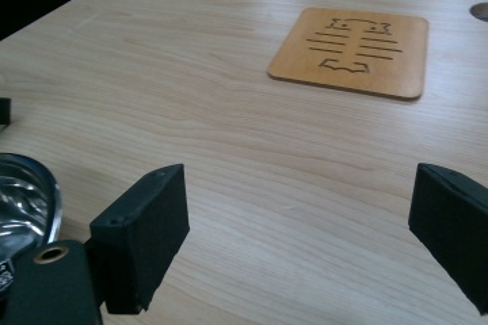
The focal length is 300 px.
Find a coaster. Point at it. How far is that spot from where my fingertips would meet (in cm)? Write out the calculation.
Where the fingertips would meet: at (298, 179), depth ≈ 11.2 cm
Coaster: at (351, 52), depth ≈ 29.1 cm
Forward = object depth - fingertip depth = 29.1 - 11.2 = 17.9 cm
Right of the fingertips ≈ 6.7 cm
Down from the fingertips ≈ -11.5 cm
Distance = sqrt(forward^2 + right^2 + down^2) = sqrt(17.9^2 + 6.7^2 + (-11.5)^2) = 22.3 cm
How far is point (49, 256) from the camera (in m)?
0.062
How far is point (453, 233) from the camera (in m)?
0.078
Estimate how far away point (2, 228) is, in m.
0.184
